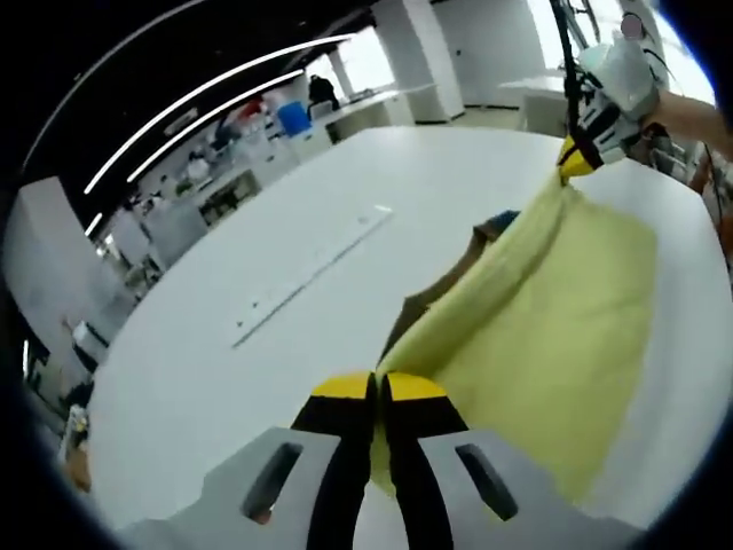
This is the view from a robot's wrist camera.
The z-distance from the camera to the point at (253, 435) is 16.7cm.
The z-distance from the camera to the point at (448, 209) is 31.5cm.
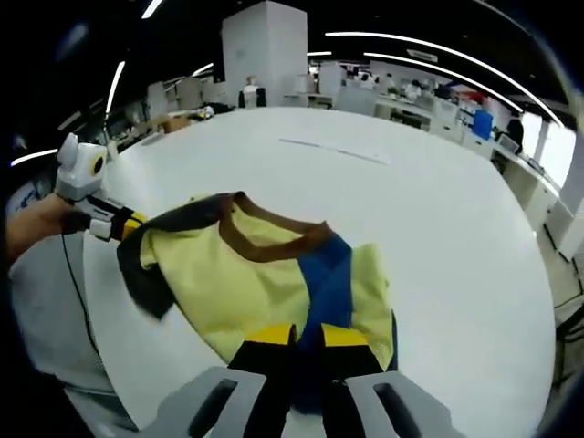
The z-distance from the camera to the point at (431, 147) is 50.7cm.
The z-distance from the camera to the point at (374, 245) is 16.7cm.
